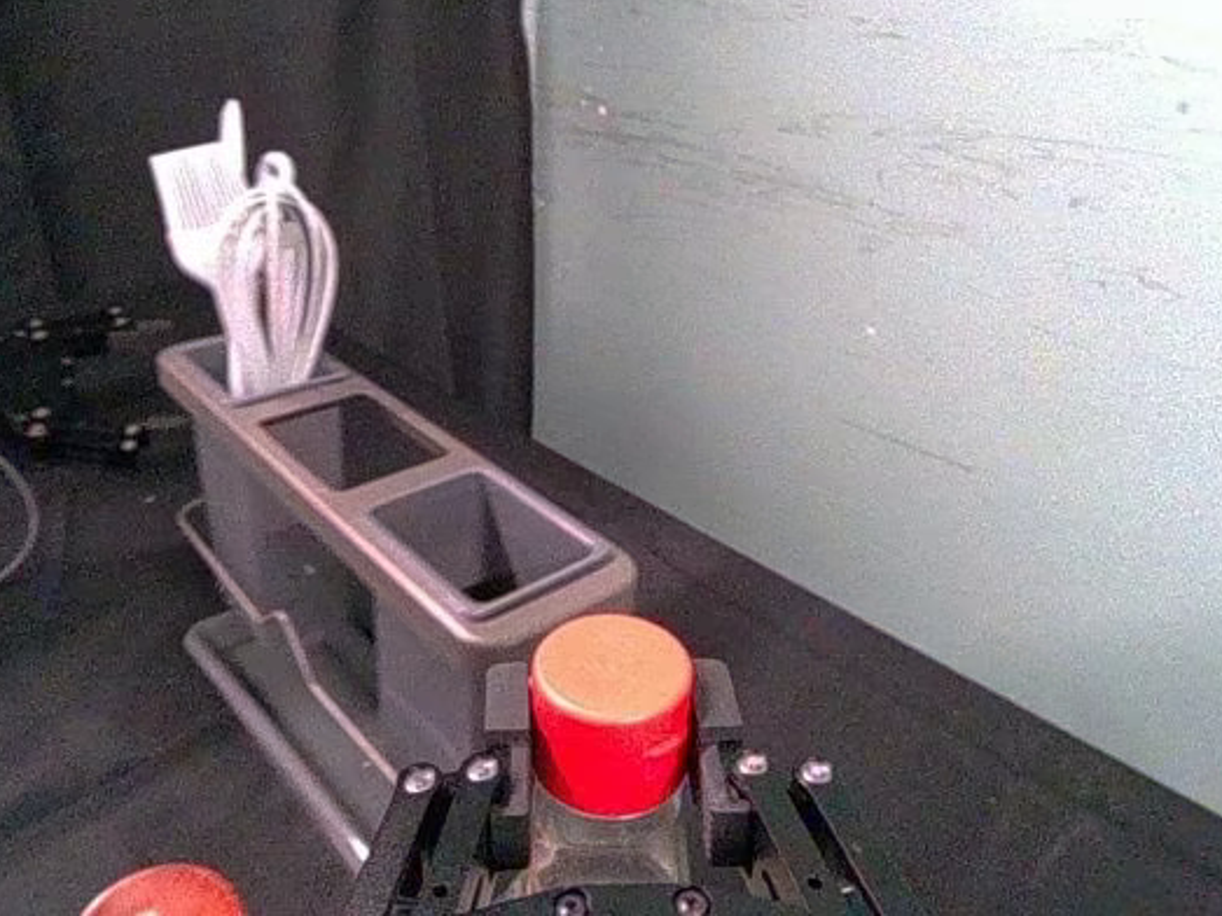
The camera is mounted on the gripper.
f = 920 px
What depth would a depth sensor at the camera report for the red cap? 5.1 inches
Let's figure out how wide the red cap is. 1.0 inches
